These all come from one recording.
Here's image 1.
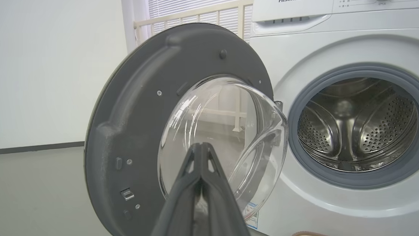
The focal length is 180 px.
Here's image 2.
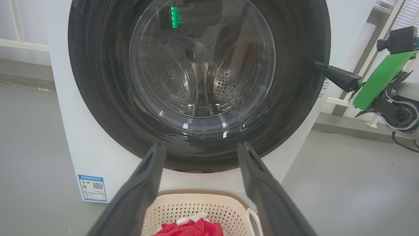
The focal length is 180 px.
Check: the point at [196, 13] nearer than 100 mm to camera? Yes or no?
No.
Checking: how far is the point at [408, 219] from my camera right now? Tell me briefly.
752 mm, roughly.
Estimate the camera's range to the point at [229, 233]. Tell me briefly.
Looks like 523 mm.
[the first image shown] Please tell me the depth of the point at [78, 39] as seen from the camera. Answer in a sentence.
The camera is 1472 mm from the point at [78, 39].
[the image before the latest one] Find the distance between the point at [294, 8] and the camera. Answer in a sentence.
I'd estimate 471 mm.
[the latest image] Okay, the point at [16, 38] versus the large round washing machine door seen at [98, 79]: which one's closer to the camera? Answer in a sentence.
The nearer one is the large round washing machine door seen at [98, 79].
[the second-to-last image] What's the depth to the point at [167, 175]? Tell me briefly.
Estimated at 286 mm.
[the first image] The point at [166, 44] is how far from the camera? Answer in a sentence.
I'd estimate 278 mm.
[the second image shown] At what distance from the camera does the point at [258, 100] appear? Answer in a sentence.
It's roughly 425 mm from the lens.
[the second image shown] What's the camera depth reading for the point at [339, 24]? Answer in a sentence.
It's roughly 356 mm from the lens.
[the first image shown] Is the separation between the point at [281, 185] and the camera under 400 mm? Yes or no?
No.
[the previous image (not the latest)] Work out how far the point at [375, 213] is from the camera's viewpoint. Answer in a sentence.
I'd say 468 mm.
